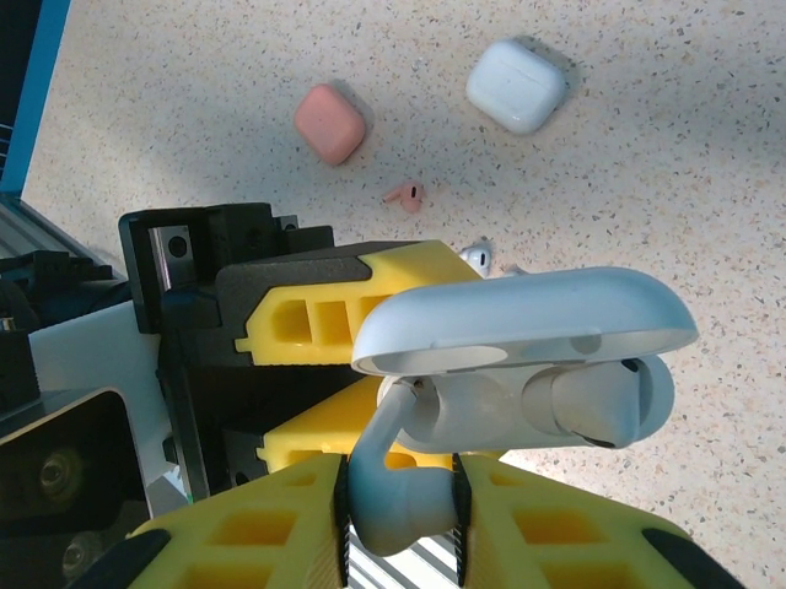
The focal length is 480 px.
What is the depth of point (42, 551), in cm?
8.9
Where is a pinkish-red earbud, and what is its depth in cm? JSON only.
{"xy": [405, 194], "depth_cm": 33.9}
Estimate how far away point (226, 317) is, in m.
0.119
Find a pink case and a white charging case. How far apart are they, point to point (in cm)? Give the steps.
Pink case: at (332, 123), depth ≈ 35.7 cm
White charging case: at (528, 322), depth ≈ 7.8 cm
Difference in the image plane ≈ 15.1 cm
Depth difference = 35.7 - 7.8 = 27.9 cm
Total distance = √(difference in the image plane² + depth difference²) = √(15.1² + 27.9²) = 31.7 cm
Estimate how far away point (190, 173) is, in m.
0.452
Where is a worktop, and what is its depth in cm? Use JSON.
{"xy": [688, 147], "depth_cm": 27.3}
